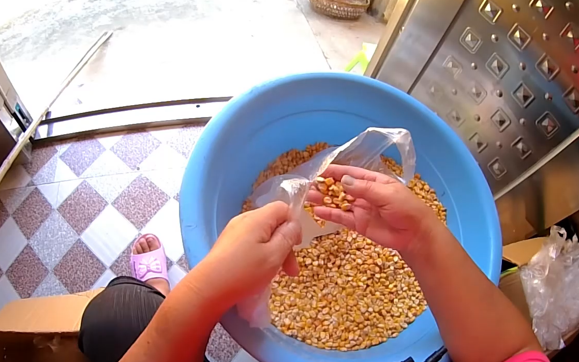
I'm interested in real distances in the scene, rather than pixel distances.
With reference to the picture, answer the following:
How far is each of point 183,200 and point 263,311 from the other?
0.151 meters

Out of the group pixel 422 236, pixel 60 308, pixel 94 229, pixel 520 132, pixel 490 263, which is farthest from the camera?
pixel 94 229

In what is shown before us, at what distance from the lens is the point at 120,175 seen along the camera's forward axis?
2.904 ft

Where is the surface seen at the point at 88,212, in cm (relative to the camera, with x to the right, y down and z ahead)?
(-59.7, 8.3, 80.4)

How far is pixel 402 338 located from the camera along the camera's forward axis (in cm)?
40.8

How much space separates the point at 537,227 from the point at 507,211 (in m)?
0.152

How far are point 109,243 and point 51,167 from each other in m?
0.368

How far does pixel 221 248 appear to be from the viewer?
0.263 meters

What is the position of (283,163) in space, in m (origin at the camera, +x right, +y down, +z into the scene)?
(-0.011, -0.031, 0.562)

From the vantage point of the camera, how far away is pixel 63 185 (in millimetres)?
828

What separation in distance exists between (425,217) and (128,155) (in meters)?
0.901

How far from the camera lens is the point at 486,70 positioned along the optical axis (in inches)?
24.33

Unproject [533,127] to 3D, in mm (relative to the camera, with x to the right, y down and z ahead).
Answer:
(570, -139, 575)

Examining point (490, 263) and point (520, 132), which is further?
point (520, 132)

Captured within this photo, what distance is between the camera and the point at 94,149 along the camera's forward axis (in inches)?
35.76

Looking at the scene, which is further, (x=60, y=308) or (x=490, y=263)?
(x=60, y=308)

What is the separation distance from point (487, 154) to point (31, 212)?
4.399 feet

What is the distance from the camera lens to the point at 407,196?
0.330 meters

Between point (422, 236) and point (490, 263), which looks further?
point (490, 263)

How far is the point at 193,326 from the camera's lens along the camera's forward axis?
23.9 centimetres

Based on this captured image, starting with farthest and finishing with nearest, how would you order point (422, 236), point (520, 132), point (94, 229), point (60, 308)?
point (94, 229), point (520, 132), point (60, 308), point (422, 236)

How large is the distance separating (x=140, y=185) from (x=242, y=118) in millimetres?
606

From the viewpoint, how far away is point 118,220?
81.3 centimetres
